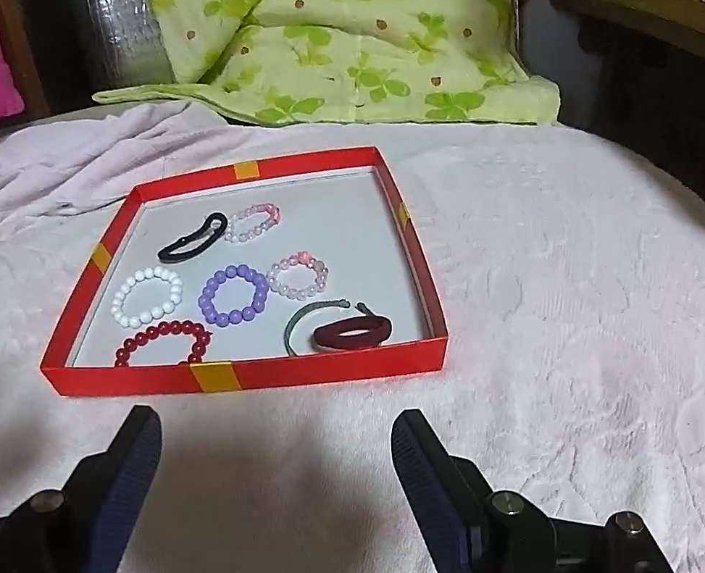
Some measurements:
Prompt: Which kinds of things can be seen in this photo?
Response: Bead bracelets, hair ties, a shallow box, bedding and gripper jaws

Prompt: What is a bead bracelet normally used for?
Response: Wearing on the wrist as jewellery

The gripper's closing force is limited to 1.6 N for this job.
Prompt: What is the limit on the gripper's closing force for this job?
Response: 1.6 N

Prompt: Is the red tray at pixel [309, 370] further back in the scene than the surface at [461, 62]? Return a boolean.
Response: False

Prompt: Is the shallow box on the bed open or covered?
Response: The box is open, with no lid over it.

